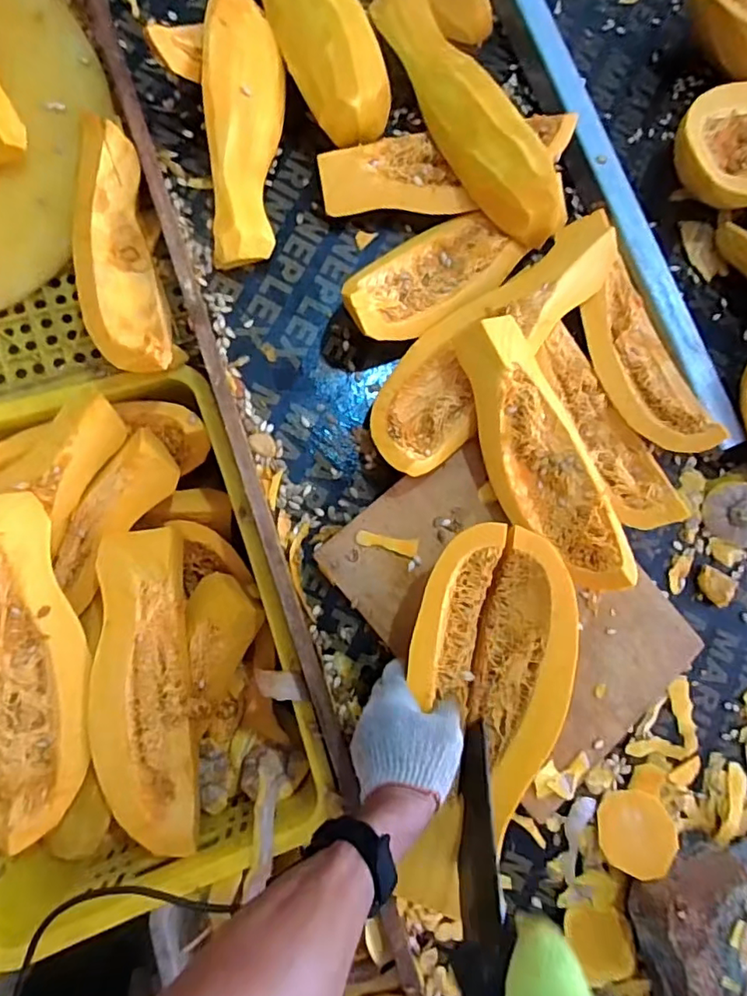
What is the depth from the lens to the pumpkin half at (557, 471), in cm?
57.7
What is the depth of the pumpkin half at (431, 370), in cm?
61.3
